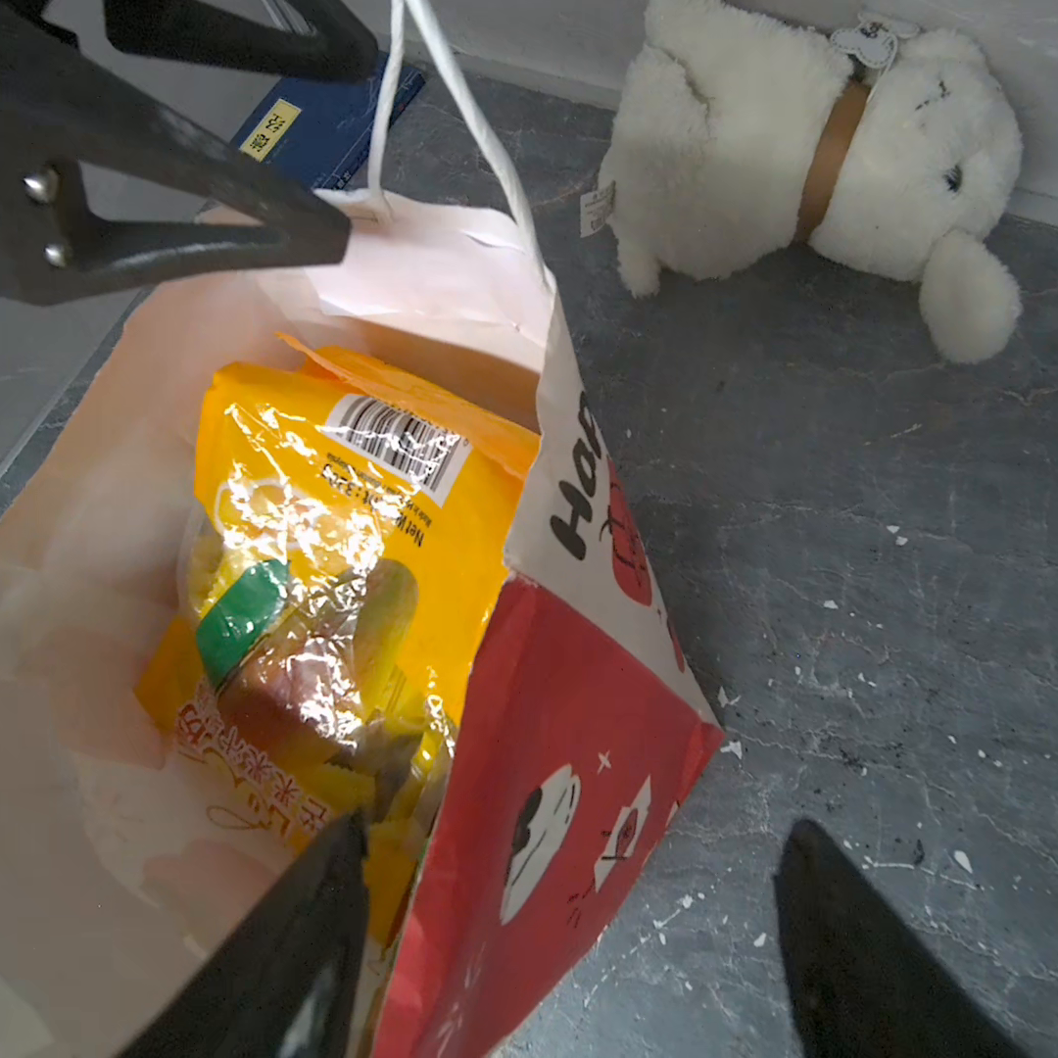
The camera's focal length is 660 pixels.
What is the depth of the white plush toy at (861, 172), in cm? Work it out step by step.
Physical span ≈ 22.1 cm
Endpoints: (614, 121), (1006, 202)
Span in the image = √((1006 - 614)² + (202 - 121)²) = 400 px
Depth = focal length × physical span / span in the image = 660 × 22.1 / 400 = 36.5 cm
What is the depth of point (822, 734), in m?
0.340
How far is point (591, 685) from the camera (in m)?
0.173
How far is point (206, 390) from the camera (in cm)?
22.5
